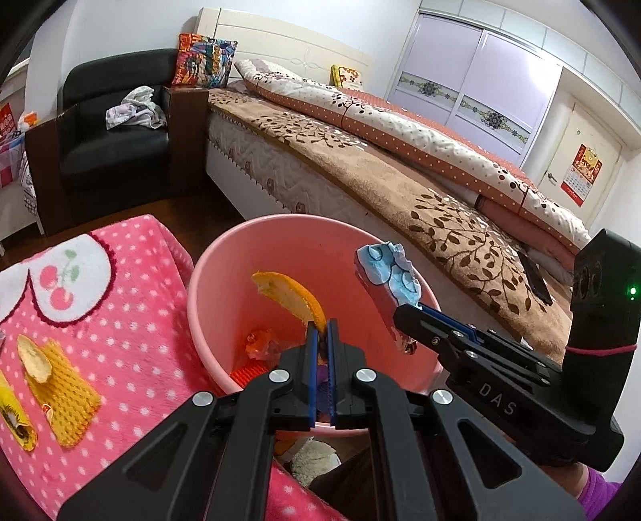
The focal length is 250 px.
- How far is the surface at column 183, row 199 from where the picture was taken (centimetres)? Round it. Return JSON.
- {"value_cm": 106}
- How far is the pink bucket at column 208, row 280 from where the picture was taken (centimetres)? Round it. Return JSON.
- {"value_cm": 19}
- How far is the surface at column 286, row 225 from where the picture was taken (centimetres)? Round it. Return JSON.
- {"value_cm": 26}
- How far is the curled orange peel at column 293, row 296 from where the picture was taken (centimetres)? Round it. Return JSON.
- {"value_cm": 14}
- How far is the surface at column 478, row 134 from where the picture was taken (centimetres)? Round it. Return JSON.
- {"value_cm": 189}
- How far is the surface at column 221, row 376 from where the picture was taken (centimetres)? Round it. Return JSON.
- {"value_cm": 12}
